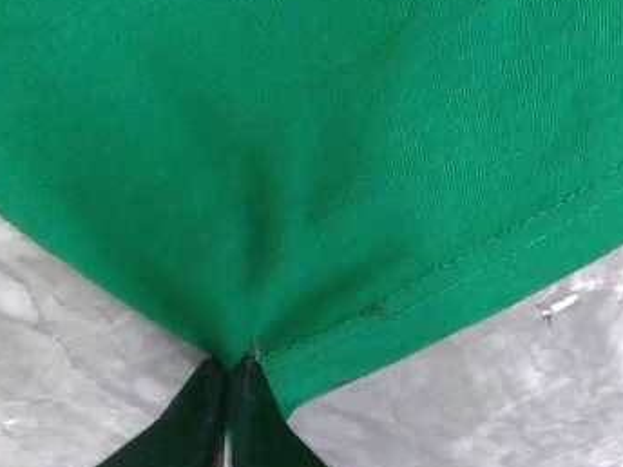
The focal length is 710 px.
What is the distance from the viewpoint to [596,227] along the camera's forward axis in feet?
0.494

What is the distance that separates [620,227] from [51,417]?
0.126 meters

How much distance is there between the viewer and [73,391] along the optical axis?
14.2 cm

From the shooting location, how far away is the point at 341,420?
6.84 inches

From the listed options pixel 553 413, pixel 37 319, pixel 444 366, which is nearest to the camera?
pixel 37 319

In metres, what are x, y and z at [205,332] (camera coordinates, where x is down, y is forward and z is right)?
(0.020, 0.142, -0.022)

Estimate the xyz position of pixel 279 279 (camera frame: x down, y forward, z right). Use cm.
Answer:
(0.9, 13.7, -0.6)

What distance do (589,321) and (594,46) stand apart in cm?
7.7

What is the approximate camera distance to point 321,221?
0.131 meters

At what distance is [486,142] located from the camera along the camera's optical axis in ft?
0.423

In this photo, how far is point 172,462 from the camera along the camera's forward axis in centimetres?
8.7

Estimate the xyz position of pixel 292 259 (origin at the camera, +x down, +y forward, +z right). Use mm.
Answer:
(5, 134, -4)

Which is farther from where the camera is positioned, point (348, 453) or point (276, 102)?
point (348, 453)

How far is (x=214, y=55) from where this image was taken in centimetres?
10.8

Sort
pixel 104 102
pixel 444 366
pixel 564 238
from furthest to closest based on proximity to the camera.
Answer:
pixel 444 366 > pixel 564 238 > pixel 104 102

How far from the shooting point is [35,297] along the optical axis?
0.126 meters

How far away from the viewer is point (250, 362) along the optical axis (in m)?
0.139

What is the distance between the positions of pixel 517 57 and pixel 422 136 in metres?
0.019

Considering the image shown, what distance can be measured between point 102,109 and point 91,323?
4.5 centimetres

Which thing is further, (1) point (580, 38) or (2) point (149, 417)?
(2) point (149, 417)

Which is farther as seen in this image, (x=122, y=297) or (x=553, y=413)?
(x=553, y=413)

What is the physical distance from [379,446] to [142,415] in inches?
2.58

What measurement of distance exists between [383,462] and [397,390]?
0.030 metres
